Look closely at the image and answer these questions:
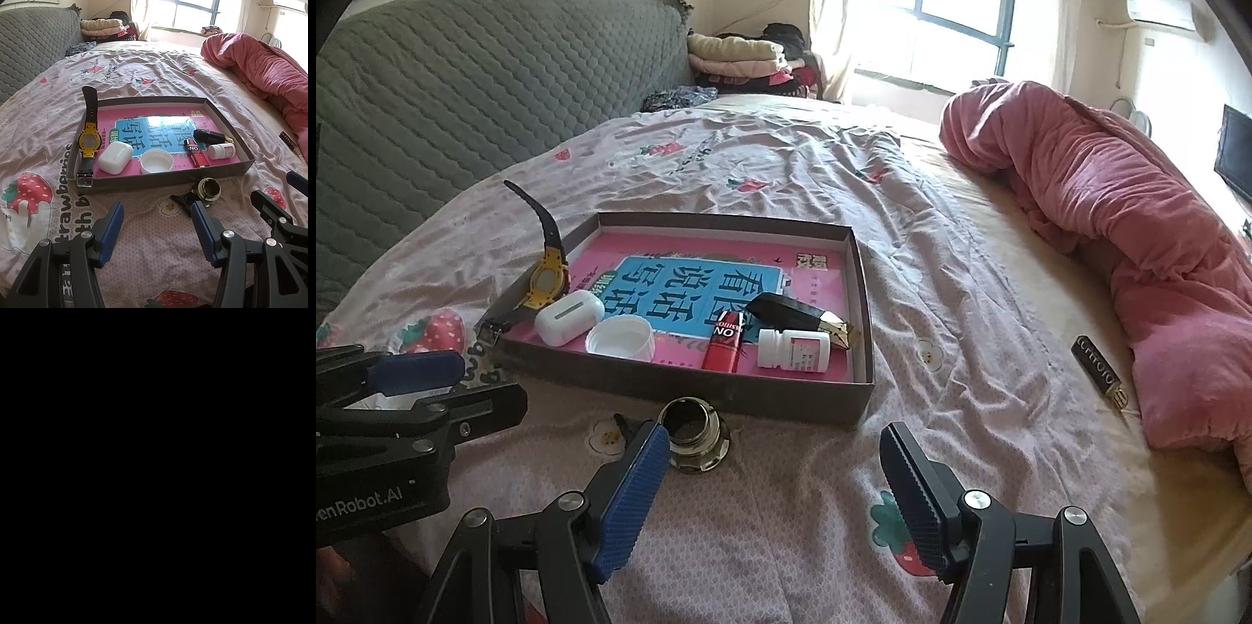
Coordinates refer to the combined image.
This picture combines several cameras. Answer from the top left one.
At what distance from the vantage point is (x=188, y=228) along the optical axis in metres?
0.188

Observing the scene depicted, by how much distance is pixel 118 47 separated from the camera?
104.1 centimetres

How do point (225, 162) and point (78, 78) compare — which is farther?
point (78, 78)

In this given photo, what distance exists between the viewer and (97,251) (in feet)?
0.209

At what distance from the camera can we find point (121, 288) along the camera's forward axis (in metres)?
0.127

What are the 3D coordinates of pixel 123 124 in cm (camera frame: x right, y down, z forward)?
(-6.6, -6.4, 31.9)

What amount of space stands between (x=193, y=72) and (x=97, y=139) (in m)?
0.555

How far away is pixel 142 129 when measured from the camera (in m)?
0.310

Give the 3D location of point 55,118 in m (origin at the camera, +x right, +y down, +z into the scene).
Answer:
(-0.254, -0.098, 0.325)

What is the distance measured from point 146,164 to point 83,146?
114mm

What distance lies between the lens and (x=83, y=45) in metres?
1.051

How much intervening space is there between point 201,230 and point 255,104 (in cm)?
67.4

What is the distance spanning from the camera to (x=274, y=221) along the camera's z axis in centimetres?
8.9

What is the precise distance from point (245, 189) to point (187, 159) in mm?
119

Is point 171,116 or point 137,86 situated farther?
point 137,86

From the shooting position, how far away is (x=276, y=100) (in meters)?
0.536

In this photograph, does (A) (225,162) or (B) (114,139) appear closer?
(A) (225,162)
